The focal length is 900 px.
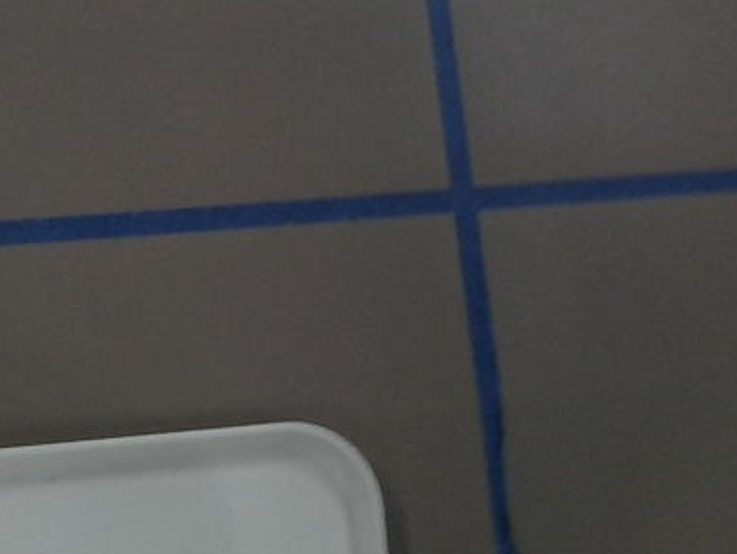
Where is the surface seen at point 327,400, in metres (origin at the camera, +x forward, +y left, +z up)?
(0.344, 0.016, -0.048)

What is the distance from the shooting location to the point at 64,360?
32.7 cm

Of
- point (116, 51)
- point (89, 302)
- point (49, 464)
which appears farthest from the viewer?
point (116, 51)

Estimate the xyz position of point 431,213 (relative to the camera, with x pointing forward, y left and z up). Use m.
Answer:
(0.373, -0.025, 0.026)

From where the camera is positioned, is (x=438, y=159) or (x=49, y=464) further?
(x=438, y=159)

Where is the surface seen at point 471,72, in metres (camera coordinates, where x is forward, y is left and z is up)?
(0.391, -0.043, 0.085)

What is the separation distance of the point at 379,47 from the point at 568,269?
12.1 cm

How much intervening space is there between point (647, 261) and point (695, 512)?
4.09 inches

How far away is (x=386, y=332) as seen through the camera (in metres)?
0.355

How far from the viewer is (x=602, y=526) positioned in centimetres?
35.3

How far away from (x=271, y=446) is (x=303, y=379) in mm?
30

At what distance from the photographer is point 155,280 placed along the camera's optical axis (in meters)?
0.342

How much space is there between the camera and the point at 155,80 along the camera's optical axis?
0.362 meters

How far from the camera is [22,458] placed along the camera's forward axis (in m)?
0.308

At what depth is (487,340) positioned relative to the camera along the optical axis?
1.191ft

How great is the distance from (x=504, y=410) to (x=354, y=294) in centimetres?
7.5

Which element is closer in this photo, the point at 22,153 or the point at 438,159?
the point at 22,153

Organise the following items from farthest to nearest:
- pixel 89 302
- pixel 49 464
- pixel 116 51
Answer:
pixel 116 51, pixel 89 302, pixel 49 464

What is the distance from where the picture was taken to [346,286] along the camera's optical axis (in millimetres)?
357

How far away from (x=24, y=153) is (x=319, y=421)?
15.4cm

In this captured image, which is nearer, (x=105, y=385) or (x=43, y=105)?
(x=105, y=385)

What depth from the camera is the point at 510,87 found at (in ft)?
1.289

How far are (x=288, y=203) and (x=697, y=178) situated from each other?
0.580 ft
